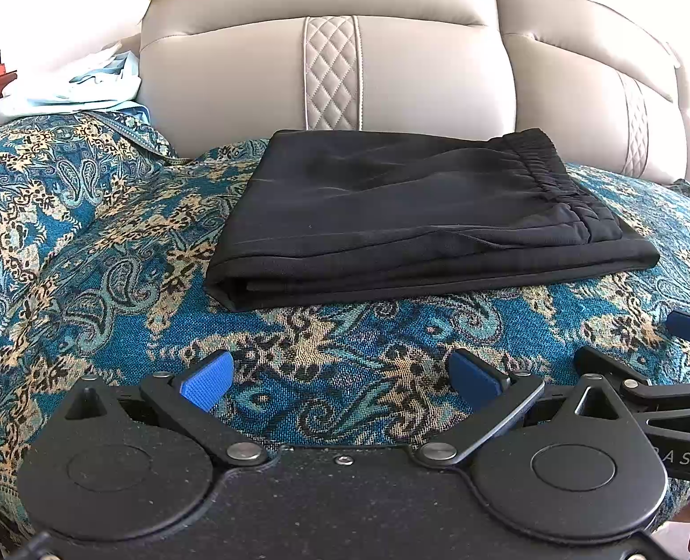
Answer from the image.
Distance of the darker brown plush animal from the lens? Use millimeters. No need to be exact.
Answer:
No darker brown plush animal visible.
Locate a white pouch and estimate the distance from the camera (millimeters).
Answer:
Not found.
Give the pixel coordinates of a beige leather backrest.
Answer:
(412, 79)
What is the depth value of the point at (234, 222)? Use millimeters. No need to be exact.
Answer:
200 millimeters.
How far do you reckon the point at (289, 196) is from the gathered elastic waistband near (551, 172)? Use millimeters. No need to be exact.
Answer:
229 millimeters.
